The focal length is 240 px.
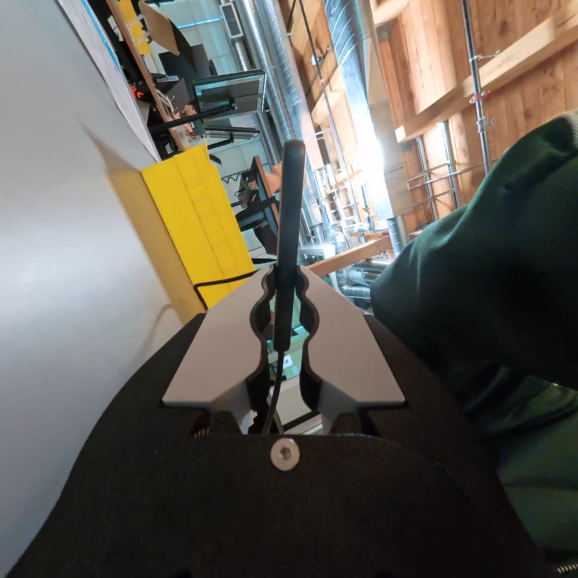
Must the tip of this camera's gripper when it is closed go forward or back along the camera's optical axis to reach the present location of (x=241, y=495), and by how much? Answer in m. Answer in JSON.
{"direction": "back", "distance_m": 0.108}

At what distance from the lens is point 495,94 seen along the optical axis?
2146 mm

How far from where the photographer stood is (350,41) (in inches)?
92.18

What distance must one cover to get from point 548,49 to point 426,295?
267.6 centimetres

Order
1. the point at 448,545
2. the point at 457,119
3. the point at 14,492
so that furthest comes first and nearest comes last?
the point at 457,119
the point at 14,492
the point at 448,545

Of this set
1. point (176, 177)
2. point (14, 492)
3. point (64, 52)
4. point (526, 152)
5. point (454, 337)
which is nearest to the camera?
point (14, 492)

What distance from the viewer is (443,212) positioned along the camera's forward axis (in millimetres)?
3088

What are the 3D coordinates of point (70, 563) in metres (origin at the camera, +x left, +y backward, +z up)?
(0.034, -0.037, -0.042)

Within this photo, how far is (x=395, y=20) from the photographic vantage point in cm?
274.0

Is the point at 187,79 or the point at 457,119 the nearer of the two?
the point at 457,119

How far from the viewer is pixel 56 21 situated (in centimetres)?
25.0

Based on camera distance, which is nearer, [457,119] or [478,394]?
[478,394]

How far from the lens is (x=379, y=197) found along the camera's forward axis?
281.0cm

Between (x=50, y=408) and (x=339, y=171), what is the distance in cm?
538.2

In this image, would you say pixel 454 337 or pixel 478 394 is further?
pixel 478 394

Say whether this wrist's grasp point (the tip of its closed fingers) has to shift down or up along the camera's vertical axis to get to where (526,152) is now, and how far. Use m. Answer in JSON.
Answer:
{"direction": "up", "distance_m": 0.043}

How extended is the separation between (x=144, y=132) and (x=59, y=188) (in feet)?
1.672

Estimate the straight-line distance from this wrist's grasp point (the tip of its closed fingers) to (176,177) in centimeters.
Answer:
29.7

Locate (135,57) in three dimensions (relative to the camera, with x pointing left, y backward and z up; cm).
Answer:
(118.2, -186.1, 177.6)

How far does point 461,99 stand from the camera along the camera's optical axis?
2074 millimetres

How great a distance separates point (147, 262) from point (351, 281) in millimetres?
4551

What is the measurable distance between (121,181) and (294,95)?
5.348 meters

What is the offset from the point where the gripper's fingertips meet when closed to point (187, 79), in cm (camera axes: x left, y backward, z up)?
(206.0, -476.5, 424.3)

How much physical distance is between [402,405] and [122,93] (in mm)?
644

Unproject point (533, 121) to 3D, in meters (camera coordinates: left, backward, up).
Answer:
(-1.999, -1.985, 1.371)

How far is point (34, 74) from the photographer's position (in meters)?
0.165

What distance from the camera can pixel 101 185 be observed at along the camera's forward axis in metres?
0.200
